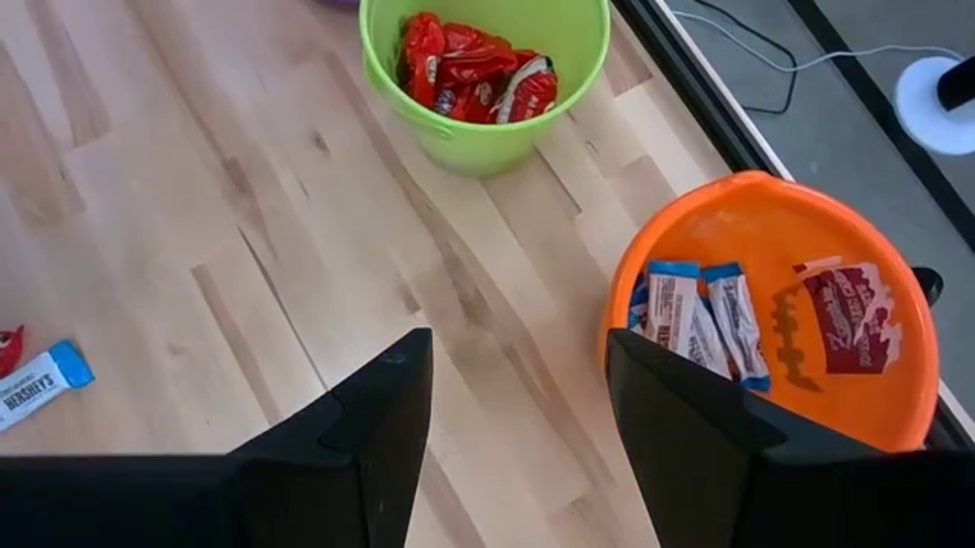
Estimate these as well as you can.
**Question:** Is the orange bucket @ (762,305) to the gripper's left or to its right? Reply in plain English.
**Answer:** I'm going with right.

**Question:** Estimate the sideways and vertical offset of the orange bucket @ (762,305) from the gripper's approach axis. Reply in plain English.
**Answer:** The gripper should go 18 cm right and 8 cm down.

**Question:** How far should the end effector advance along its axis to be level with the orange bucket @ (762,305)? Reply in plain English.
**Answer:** 21 cm ahead.

